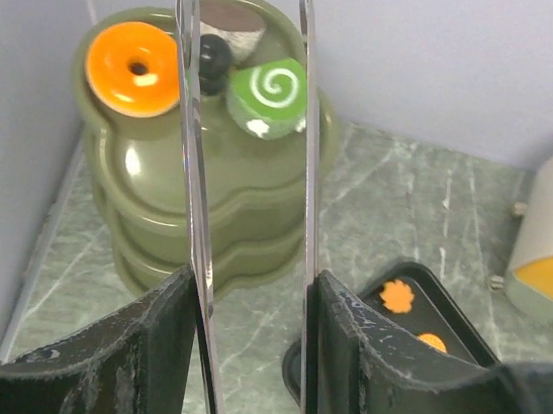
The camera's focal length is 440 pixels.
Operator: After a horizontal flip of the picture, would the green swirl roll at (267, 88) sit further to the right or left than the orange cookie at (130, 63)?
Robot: left
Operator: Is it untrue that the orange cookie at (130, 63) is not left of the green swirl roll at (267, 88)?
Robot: yes
